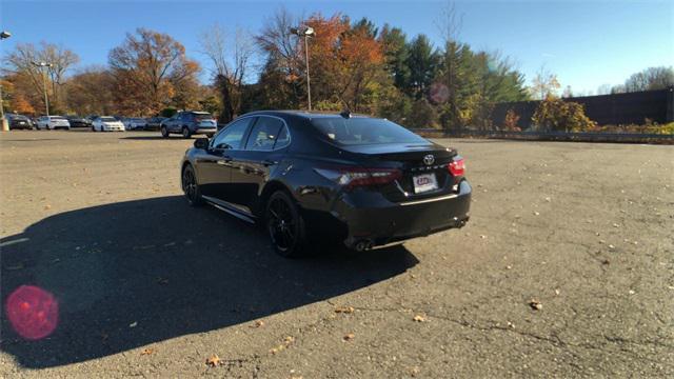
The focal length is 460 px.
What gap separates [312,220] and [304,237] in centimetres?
21

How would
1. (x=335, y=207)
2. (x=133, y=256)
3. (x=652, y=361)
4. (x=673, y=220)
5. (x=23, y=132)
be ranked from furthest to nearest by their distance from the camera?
(x=23, y=132)
(x=673, y=220)
(x=133, y=256)
(x=335, y=207)
(x=652, y=361)

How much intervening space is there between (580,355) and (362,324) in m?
1.46

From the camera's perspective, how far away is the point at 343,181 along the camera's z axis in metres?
4.07

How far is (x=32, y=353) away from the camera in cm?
304

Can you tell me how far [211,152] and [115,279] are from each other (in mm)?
2728

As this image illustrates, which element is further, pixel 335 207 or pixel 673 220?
pixel 673 220

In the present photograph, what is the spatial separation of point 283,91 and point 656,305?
4385 centimetres

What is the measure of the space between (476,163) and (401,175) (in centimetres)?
1002

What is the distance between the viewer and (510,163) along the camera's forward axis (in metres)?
13.3

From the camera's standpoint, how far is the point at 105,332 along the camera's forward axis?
3312 mm

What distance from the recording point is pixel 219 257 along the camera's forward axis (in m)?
4.91

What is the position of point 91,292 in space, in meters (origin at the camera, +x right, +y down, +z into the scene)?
(-2.17, 0.91, 4.02)

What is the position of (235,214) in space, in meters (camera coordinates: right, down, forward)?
(-1.29, 0.31, 5.78)

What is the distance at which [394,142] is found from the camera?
4.76m

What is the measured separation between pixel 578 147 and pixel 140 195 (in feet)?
56.9

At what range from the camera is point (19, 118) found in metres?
46.9

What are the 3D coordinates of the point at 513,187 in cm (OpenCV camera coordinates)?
(354, -3, 914)

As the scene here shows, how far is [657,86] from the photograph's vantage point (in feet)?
209

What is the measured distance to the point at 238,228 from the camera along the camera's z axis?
6047 millimetres

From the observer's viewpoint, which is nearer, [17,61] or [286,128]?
[286,128]

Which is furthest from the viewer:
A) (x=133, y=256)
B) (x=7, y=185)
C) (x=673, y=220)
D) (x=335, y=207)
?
(x=7, y=185)

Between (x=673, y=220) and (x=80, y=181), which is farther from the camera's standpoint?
(x=80, y=181)
